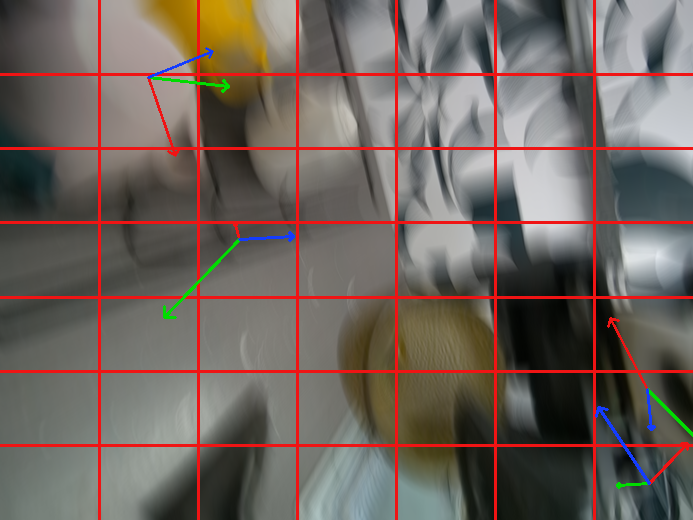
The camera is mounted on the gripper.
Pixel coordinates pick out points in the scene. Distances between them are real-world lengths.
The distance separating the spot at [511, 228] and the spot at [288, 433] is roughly 62 centimetres.
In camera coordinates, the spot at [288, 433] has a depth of 36 centimetres.
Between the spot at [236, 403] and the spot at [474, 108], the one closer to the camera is the spot at [236, 403].
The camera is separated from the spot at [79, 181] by 17 centimetres.
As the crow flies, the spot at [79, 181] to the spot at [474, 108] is 72 centimetres.
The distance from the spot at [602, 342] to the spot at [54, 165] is 28 centimetres.
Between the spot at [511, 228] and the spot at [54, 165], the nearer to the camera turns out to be the spot at [54, 165].
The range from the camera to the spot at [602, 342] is 14 centimetres.
